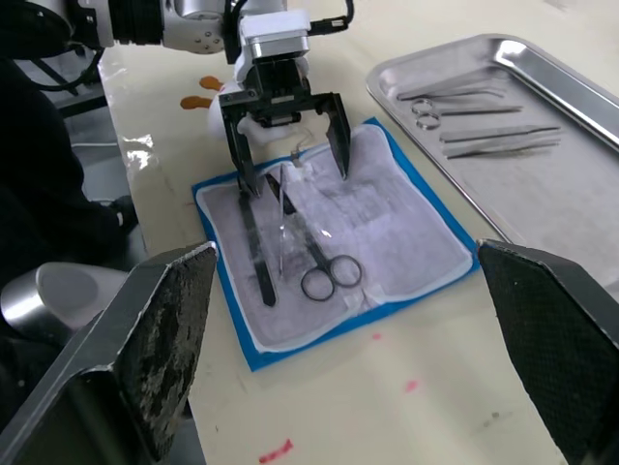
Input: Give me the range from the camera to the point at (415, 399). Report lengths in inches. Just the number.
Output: 8.9
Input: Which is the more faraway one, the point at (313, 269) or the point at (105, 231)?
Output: point at (105, 231)
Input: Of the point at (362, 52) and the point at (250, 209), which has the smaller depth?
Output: point at (250, 209)
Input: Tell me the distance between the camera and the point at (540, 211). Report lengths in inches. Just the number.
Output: 12.3
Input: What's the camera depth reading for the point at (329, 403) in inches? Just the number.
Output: 8.8
